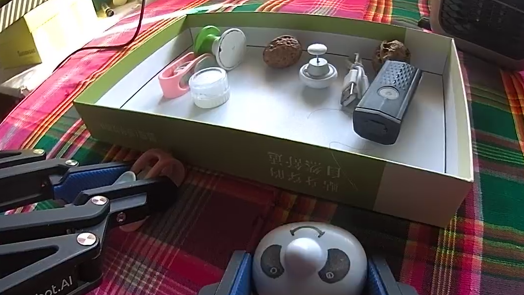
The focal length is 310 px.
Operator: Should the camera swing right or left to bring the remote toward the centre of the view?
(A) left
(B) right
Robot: B
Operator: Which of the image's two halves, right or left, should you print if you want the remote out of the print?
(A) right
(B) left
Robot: B
